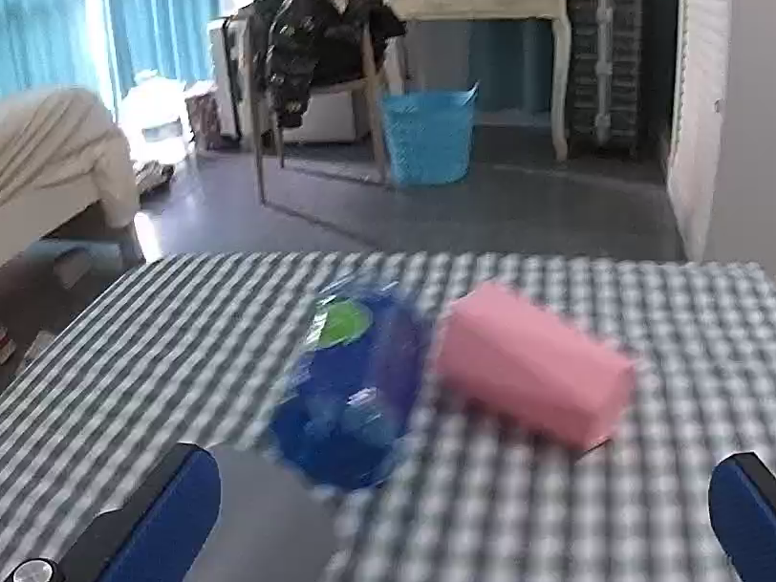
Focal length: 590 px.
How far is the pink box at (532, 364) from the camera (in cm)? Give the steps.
Actual span ≈ 5.8 cm
Edge pixels: (507, 416), (557, 317)
Span in the image = √((557 - 507)² + (416 - 317)²) = 111 px
Depth = focal length · actual span / span in the image = 590 · 5.8 / 111 = 30.8 cm
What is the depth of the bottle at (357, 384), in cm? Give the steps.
Actual span ≈ 5.9 cm
Edge pixels: (297, 361), (413, 406)
Span in the image = √((413 - 297)² + (406 - 361)²) = 124 px
Depth = focal length · actual span / span in the image = 590 · 5.9 / 124 = 28.1 cm
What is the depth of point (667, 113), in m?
2.205
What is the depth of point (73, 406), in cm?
32.9
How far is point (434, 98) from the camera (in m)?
2.085
